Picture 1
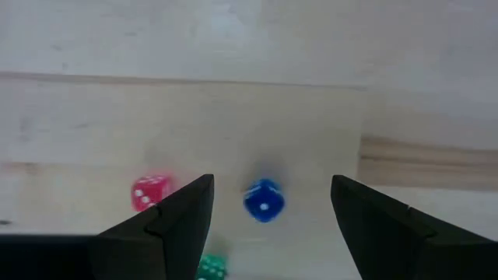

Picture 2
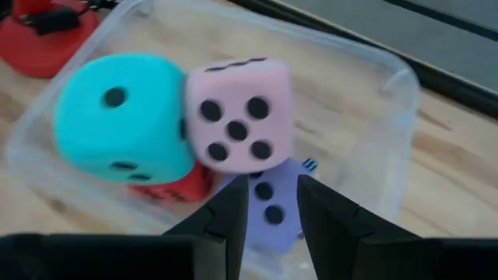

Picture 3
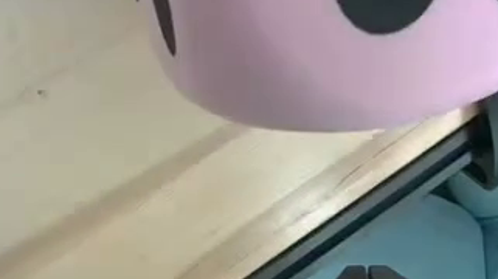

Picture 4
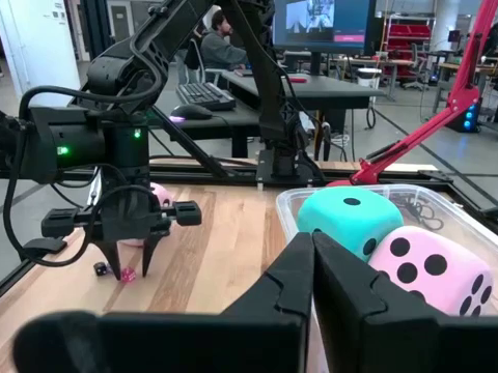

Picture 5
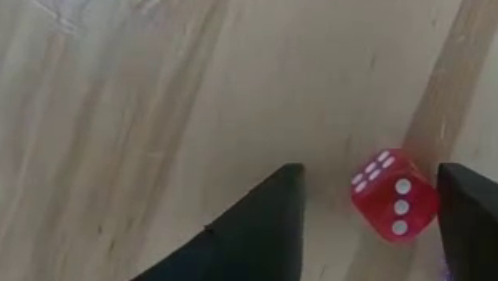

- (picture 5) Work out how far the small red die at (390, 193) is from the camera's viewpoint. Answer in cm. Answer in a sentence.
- The small red die at (390, 193) lies at roughly 10.3 centimeters from the camera.
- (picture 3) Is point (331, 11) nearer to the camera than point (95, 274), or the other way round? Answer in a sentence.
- Between point (95, 274) and point (331, 11), the one closer to the camera is point (331, 11).
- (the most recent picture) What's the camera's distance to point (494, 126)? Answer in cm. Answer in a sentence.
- In camera coordinates, point (494, 126) has a depth of 10.5 centimeters.
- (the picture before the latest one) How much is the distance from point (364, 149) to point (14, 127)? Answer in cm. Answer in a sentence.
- Point (364, 149) and point (14, 127) are 330.2 centimeters apart.
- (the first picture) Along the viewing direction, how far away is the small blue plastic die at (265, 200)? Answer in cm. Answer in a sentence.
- The distance between the lens and the small blue plastic die at (265, 200) is 10.9 centimeters.
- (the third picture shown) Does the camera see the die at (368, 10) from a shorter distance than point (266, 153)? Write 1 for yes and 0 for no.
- 1
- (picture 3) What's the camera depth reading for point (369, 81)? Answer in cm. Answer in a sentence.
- The range from the camera to point (369, 81) is 7.3 centimeters.
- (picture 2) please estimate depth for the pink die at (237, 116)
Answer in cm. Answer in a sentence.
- In camera coordinates, the pink die at (237, 116) has a depth of 17.9 centimeters.
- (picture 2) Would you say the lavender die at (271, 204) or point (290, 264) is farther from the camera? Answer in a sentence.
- Comparing point (290, 264) and the lavender die at (271, 204), the more distant object is point (290, 264).
